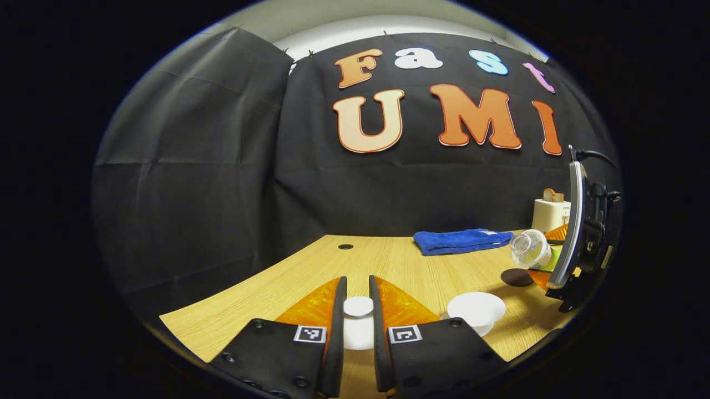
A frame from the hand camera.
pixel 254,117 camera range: 63.0 centimeters
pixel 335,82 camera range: 76.4 centimeters
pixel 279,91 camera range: 78.3 centimeters
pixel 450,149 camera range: 60.9 centimeters
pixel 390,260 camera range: 52.3 centimeters
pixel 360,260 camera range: 54.1 centimeters
